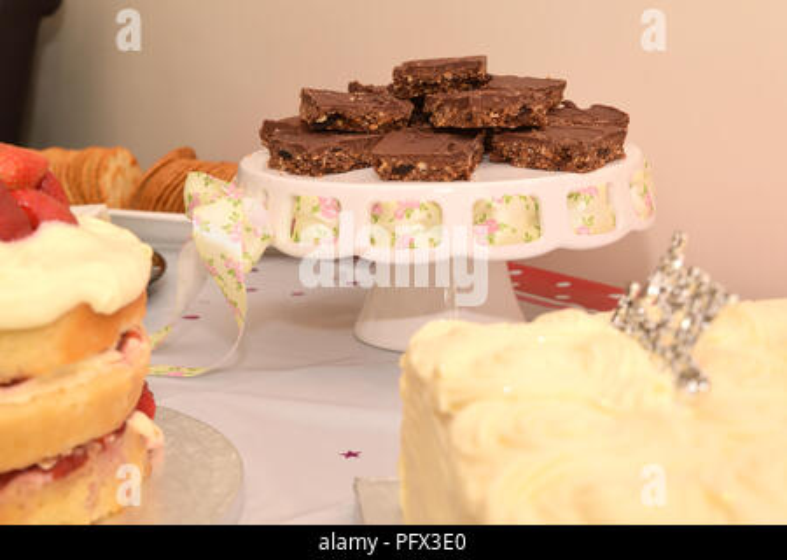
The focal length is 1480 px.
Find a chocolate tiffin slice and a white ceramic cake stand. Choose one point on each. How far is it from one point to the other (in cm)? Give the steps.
Chocolate tiffin slice: pixel (427, 156), depth ~ 97.1 cm
White ceramic cake stand: pixel (459, 210), depth ~ 94.8 cm
Difference across the image ~ 4.1 cm
Depth difference = 97.1 - 94.8 = 2.3 cm
Total distance = sqrt(difference across the image**2 + depth difference**2) = sqrt(4.1**2 + 2.3**2) = 4.7 cm
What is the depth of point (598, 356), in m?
0.706
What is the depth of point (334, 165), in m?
1.012
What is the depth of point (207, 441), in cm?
86.5
